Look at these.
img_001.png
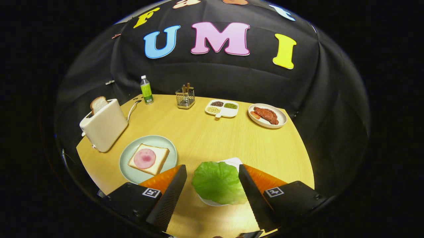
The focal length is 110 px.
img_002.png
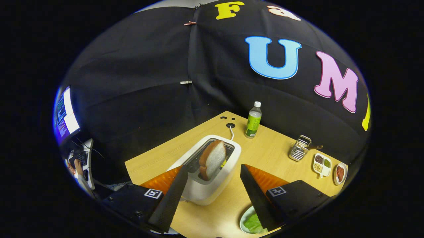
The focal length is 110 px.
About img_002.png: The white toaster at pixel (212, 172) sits 7.6 inches from the camera.
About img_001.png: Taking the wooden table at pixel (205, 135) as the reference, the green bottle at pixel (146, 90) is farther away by 6.1 inches.
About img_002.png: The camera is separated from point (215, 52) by 24.4 inches.
